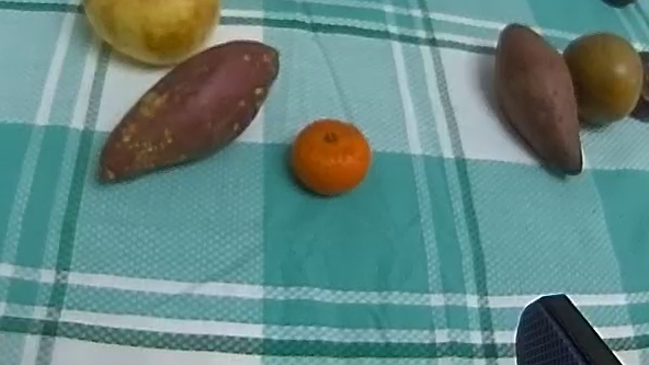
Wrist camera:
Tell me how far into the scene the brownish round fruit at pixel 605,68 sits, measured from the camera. Roughly 0.310m.
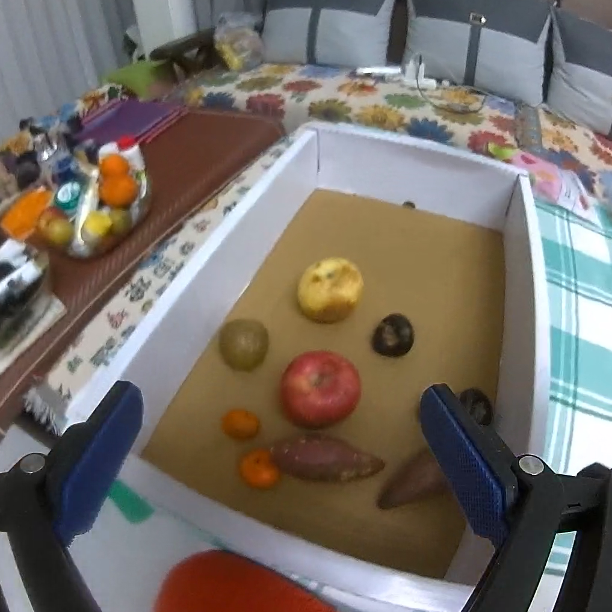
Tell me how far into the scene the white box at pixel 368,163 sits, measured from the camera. Roughly 0.494m.
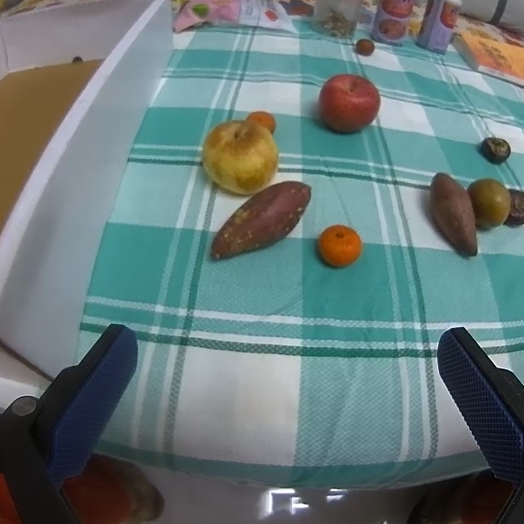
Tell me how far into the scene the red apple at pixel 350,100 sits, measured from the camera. Roughly 0.363m.
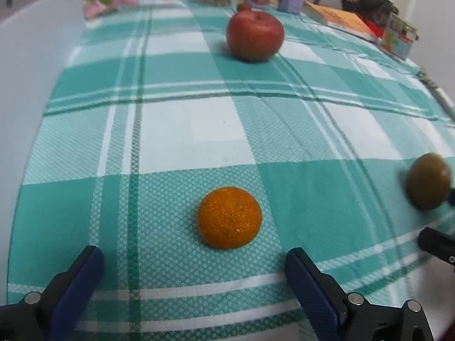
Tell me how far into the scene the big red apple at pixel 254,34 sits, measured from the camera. Roughly 0.206m.
